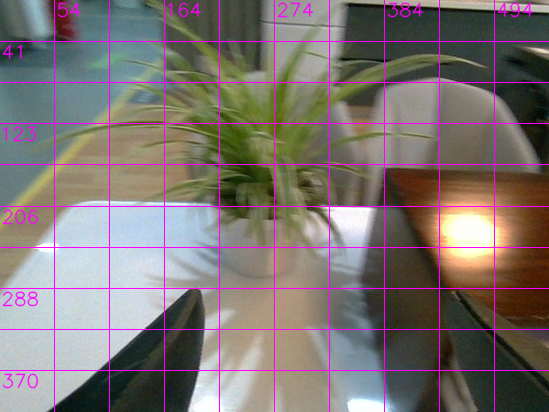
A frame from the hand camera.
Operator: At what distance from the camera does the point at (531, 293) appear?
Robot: 32.8 centimetres
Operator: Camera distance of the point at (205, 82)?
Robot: 54.2 centimetres
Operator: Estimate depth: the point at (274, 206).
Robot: 53.8 centimetres
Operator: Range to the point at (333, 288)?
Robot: 62.1 centimetres
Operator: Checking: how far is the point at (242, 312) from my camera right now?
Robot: 57.3 centimetres
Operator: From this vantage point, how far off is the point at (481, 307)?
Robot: 8.7 centimetres
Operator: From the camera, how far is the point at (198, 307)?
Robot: 9.3 centimetres
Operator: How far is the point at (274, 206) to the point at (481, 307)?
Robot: 45.4 centimetres
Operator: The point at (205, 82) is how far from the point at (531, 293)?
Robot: 45.4 centimetres
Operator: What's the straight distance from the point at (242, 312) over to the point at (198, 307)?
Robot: 49.9 centimetres
